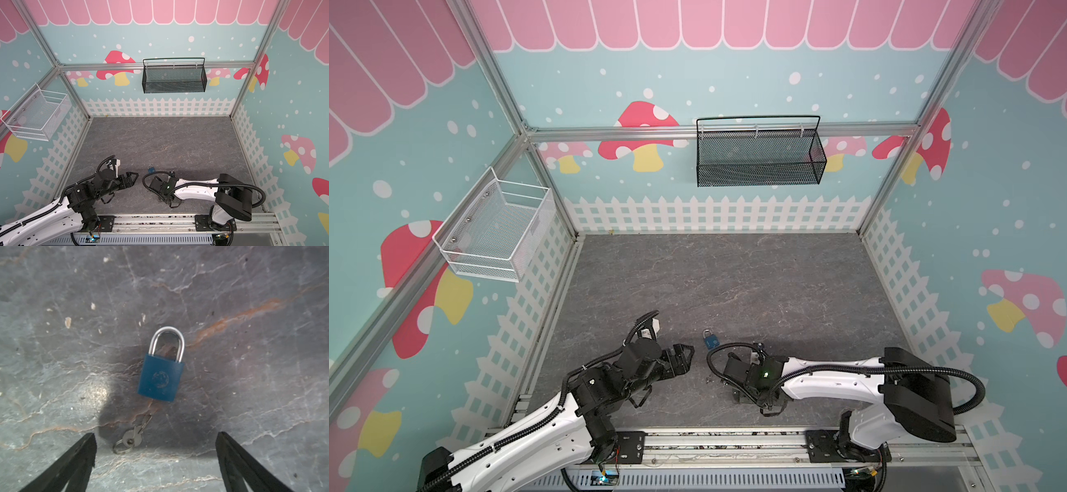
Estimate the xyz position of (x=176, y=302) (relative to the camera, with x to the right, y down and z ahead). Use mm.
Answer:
(7, -38, 83)

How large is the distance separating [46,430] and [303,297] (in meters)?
0.19

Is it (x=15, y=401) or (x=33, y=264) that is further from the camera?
(x=15, y=401)

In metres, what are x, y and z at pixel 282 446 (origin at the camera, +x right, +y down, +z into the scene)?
(0.089, 0.055, 0.112)

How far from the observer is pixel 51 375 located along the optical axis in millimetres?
91

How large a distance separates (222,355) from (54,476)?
0.11 m

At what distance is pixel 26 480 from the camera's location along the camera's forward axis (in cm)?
11.2

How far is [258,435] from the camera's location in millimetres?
109

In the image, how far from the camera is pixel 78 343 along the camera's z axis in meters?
0.09

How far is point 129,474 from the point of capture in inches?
4.49

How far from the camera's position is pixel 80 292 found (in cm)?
7.9

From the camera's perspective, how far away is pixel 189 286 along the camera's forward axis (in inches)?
3.20

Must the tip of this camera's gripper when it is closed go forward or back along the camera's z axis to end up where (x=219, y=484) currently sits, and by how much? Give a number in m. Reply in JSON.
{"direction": "forward", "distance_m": 0.023}

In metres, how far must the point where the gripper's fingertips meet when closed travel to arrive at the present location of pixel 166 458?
0.03

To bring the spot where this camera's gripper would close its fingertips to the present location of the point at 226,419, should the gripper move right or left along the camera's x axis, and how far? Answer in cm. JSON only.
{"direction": "right", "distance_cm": 5.1}

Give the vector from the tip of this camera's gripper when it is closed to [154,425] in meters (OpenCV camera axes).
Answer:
(-0.001, -0.008, 0.008)

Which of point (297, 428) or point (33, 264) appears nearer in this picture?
point (33, 264)

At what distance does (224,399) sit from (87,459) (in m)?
0.10

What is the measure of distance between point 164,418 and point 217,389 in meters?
0.04

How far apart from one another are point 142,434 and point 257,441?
8.6 cm

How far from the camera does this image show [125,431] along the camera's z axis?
10.4 cm

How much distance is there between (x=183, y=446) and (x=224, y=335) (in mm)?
82

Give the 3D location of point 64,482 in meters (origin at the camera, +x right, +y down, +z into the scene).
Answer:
(-0.047, 0.050, 0.064)

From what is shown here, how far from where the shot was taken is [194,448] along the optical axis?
0.11 metres
